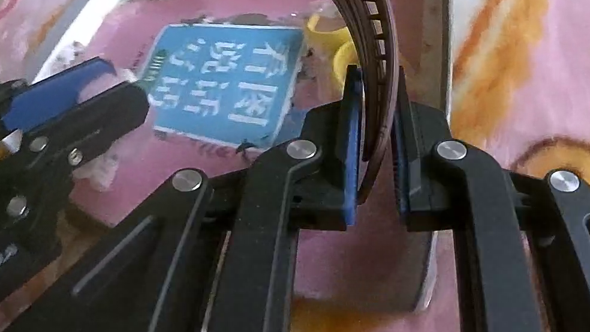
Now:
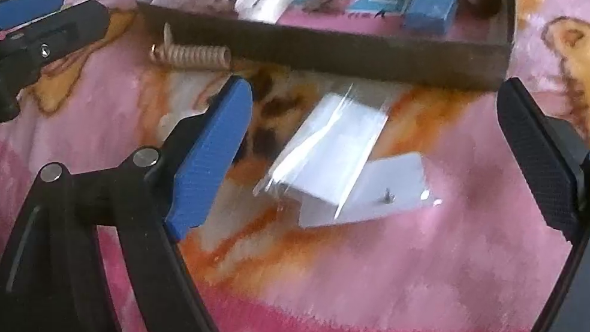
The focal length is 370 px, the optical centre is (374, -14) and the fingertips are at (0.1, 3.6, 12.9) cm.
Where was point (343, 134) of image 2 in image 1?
out of view
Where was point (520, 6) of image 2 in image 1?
[470, 118]
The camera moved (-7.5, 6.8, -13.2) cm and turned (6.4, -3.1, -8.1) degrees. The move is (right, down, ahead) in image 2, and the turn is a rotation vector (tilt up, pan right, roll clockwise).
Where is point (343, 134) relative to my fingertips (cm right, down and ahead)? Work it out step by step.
Same point in image 1: out of view, so can't triangulate
Depth ≈ 18.3 cm
Right of the camera ≈ -1.6 cm
Down from the camera ≈ 7.8 cm
From the fingertips = (right, down, depth) − fingertips = (-1.6, 7.8, 18.3) − (0.1, 3.6, 12.9) = (-1.7, 4.2, 5.4) cm
Is that point where the fingertips would close? no
